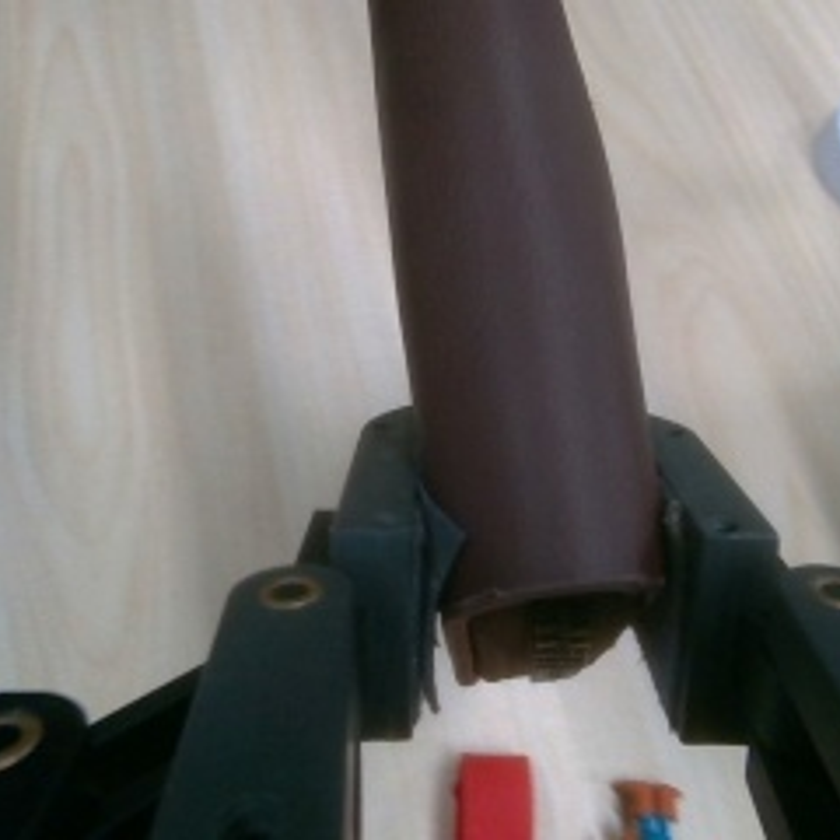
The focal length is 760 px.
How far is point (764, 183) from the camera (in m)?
0.281
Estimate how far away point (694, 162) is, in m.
0.278
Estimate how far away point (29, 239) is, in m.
0.218
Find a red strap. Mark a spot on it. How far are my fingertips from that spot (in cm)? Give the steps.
Where the fingertips would meet: at (513, 464), depth ≈ 11.2 cm
Red strap: at (495, 792), depth ≈ 17.3 cm
Forward = object depth - fingertip depth = 17.3 - 11.2 = 6.1 cm
Right of the fingertips ≈ 0.1 cm
Down from the fingertips ≈ 7.9 cm
Total distance = √(forward² + right² + down²) = √(6.1² + 0.1² + 7.9²) = 10.0 cm
